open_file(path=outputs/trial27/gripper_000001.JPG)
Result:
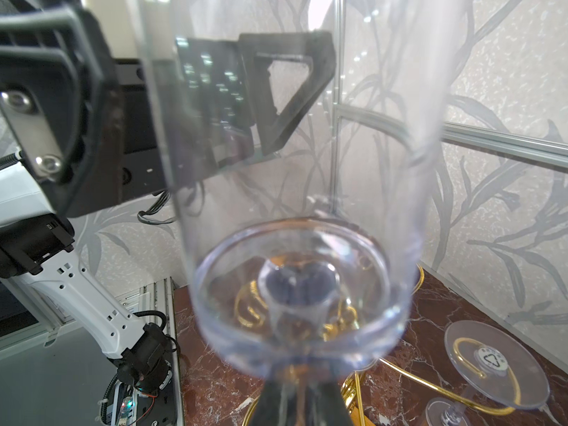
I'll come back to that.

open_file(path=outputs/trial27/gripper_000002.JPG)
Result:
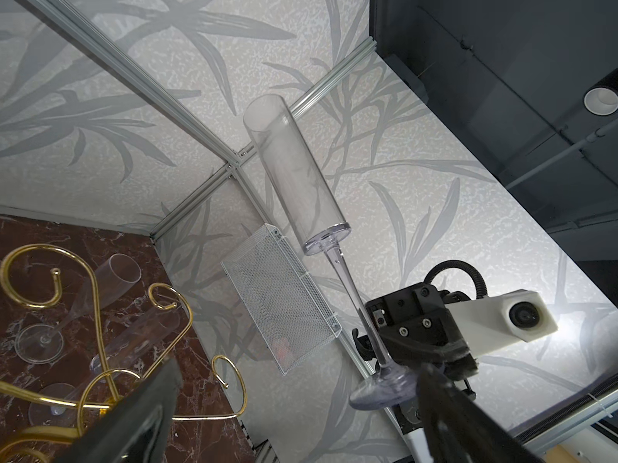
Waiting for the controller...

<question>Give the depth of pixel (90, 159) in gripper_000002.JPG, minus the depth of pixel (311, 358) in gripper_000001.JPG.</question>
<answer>19.2 inches.</answer>
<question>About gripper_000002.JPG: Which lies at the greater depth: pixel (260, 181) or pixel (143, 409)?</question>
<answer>Pixel (260, 181).</answer>
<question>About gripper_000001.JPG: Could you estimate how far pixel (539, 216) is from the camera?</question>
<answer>Roughly 18.1 inches.</answer>
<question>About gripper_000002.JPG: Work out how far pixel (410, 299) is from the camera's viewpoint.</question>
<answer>Roughly 10.1 inches.</answer>
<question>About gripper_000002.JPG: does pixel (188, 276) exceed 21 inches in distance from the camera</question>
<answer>Yes.</answer>
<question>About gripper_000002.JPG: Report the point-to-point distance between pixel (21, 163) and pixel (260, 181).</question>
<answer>Roughly 22.2 inches.</answer>
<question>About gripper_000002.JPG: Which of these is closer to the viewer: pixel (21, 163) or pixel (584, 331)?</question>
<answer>Pixel (21, 163).</answer>
